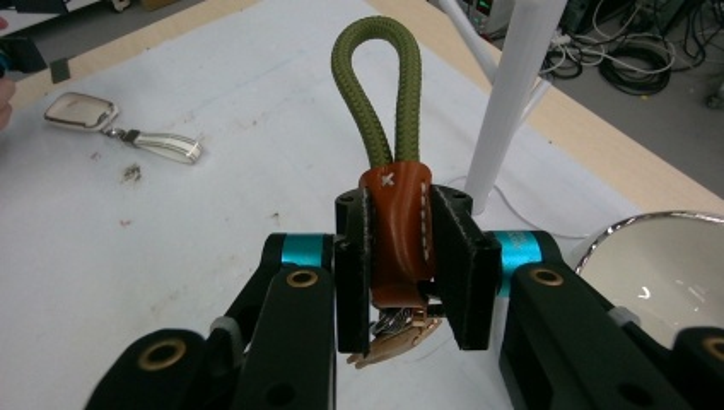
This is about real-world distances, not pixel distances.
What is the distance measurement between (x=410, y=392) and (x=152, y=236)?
247 mm

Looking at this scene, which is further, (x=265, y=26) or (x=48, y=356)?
(x=265, y=26)

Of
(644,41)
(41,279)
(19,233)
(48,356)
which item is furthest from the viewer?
(644,41)

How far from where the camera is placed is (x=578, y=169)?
0.330 metres

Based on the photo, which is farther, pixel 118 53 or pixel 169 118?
pixel 118 53

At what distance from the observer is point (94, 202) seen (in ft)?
1.128

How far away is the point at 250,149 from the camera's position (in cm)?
36.5

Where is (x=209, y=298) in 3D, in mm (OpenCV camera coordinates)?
(-120, 74, 291)

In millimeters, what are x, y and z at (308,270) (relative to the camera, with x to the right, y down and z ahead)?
(-10, 13, 73)

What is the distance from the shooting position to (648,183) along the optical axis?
0.335 m

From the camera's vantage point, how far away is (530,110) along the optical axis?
239mm

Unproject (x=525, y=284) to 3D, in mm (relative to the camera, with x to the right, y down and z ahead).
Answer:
(30, 15, 67)

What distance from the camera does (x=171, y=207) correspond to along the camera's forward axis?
336 mm

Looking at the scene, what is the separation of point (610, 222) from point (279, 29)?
414mm

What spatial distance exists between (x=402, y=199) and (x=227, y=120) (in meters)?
0.335

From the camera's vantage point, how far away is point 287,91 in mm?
402

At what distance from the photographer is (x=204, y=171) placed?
354mm

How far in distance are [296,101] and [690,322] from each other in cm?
36.6

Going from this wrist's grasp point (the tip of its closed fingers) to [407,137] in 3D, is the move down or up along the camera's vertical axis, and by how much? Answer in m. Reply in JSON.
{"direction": "up", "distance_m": 0.026}

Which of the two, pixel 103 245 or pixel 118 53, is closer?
pixel 103 245

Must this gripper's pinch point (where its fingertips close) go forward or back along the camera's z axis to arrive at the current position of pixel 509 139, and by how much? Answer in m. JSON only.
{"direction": "forward", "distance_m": 0.114}

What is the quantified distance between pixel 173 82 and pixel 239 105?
9.4 centimetres

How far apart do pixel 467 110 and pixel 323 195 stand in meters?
0.170

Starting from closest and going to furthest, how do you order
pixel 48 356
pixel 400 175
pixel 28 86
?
pixel 400 175, pixel 48 356, pixel 28 86

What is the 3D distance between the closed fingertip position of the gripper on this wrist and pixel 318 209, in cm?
21.8

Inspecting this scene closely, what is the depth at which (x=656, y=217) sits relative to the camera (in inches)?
7.76

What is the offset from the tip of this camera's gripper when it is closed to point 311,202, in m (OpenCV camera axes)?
(-0.053, -0.008, 0.217)
